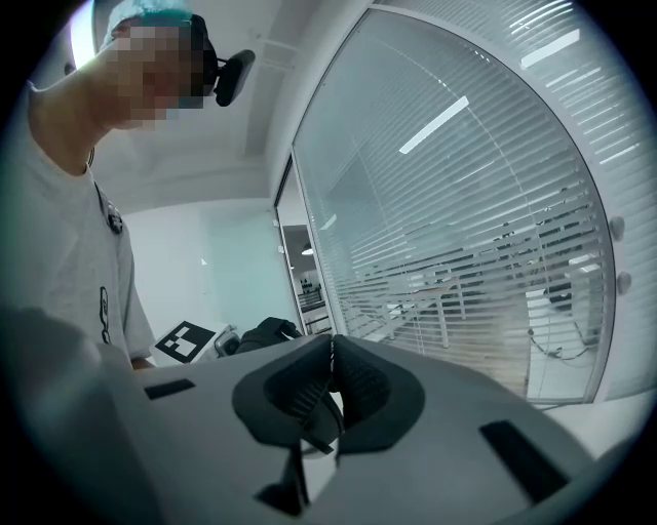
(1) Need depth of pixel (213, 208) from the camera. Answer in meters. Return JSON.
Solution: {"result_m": 1.625}
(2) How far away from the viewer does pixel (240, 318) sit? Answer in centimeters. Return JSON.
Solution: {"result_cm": 152.2}
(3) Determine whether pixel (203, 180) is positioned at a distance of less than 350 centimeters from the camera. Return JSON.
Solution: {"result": true}
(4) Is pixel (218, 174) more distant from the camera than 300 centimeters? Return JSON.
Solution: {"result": false}
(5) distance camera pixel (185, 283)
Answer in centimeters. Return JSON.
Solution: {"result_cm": 133.3}
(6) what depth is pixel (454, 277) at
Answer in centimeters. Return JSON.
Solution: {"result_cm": 35.9}
